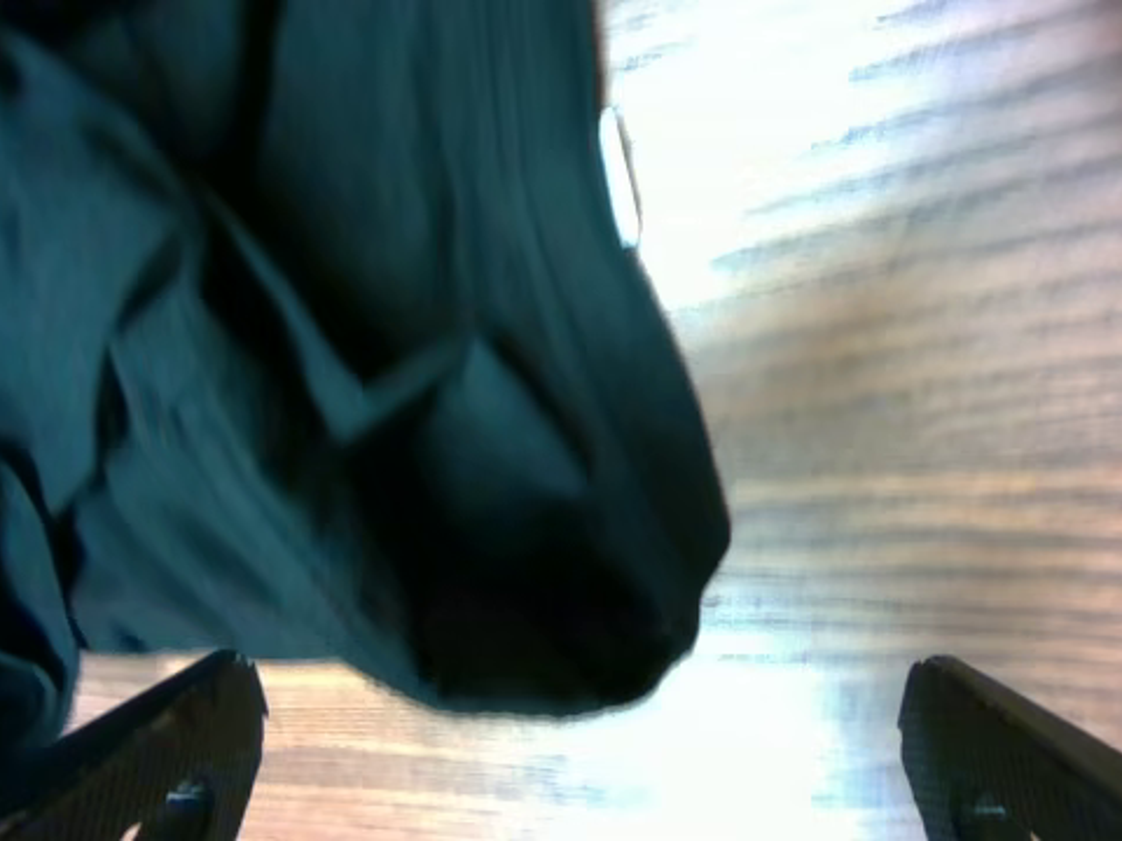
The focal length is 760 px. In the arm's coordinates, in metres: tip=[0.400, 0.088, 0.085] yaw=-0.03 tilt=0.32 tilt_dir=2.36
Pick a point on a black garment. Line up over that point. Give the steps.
Black garment: pixel (335, 314)
Spot straight below the gripper: (669, 487)
Offset right in the picture ≈ -0.083 m
Offset up in the picture ≈ 0.040 m
Picture right, in the arm's axes = (cos(yaw), sin(yaw)) = (cos(-0.03), sin(-0.03)) = (1.000, -0.030)
Picture up, in the arm's axes = (-sin(yaw), cos(yaw)) = (0.030, 1.000)
Move = offset right * picture right + offset up * picture up = -0.083 * (1.000, -0.030) + 0.040 * (0.030, 1.000) = (-0.082, 0.042) m
Target = tip + move = (0.400, 0.088) + (-0.082, 0.042) = (0.318, 0.130) m
Length of the move = sqrt((-0.082)^2 + 0.042^2) = 0.092 m
Lined up before the move (within 0.02 m)? 0.092 >= 0.02, so no
